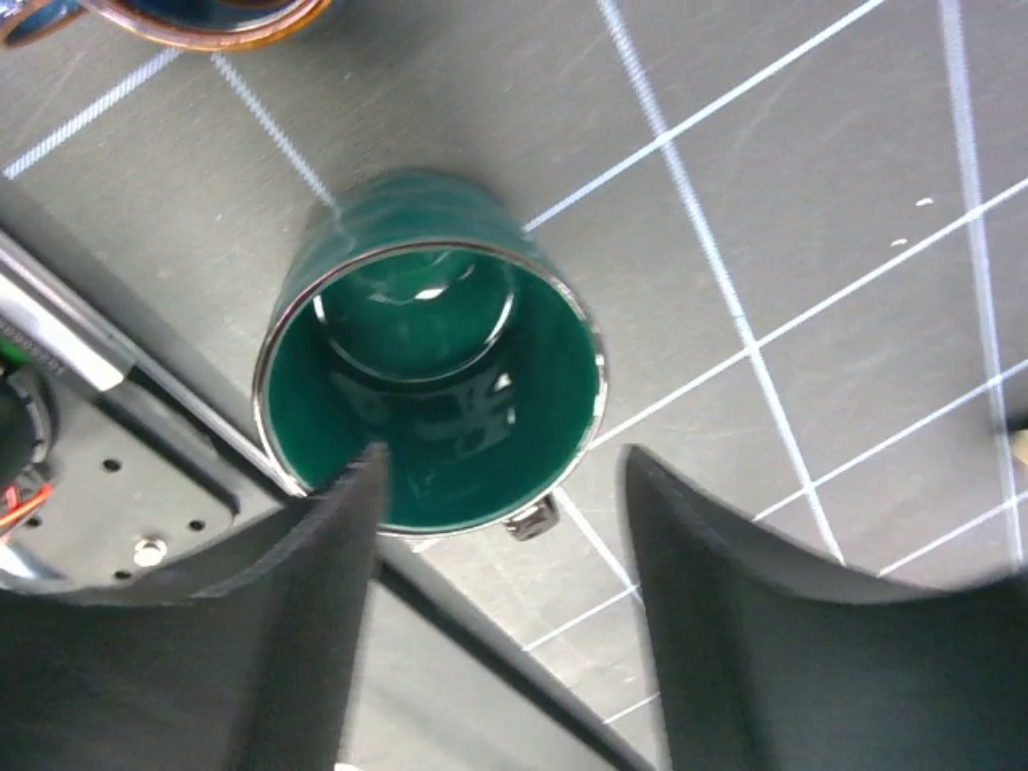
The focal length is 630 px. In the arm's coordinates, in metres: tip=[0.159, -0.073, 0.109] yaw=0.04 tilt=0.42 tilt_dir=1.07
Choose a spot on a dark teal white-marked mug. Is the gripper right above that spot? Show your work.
Dark teal white-marked mug: pixel (429, 336)
Spot straight below the gripper: (443, 308)
Error right in the picture ≈ -0.005 m
Error up in the picture ≈ -0.011 m
Picture right, in the arm's axes = (cos(yaw), sin(yaw)) = (cos(0.04), sin(0.04)) = (0.999, 0.040)
Picture up, in the arm's axes = (-sin(yaw), cos(yaw)) = (-0.040, 0.999)
Move = error right × picture right + error up × picture up = -0.005 × (0.999, 0.040) + (-0.011) × (-0.040, 0.999) = (-0.005, -0.011) m
Target = tip + move = (0.159, -0.073) + (-0.005, -0.011) = (0.154, -0.084) m
Length of the move = √((-0.005)² + (-0.011)²) = 0.012 m
Lined up (within 0.02 m)? 0.012 < 0.02, so yes
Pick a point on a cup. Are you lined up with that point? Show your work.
Cup: pixel (198, 24)
Spot straight below the gripper: (443, 308)
Error right in the picture ≈ -0.050 m
Error up in the picture ≈ 0.091 m
Picture right, in the arm's axes = (cos(yaw), sin(yaw)) = (cos(0.04), sin(0.04)) = (0.999, 0.040)
Picture up, in the arm's axes = (-sin(yaw), cos(yaw)) = (-0.040, 0.999)
Move = error right × picture right + error up × picture up = -0.050 × (0.999, 0.040) + 0.091 × (-0.040, 0.999) = (-0.054, 0.089) m
Target = tip + move = (0.159, -0.073) + (-0.054, 0.089) = (0.105, 0.016) m
Length of the move = √((-0.054)² + 0.089²) = 0.104 m
Lined up (within 0.02 m)? 0.104 ≥ 0.02, so no
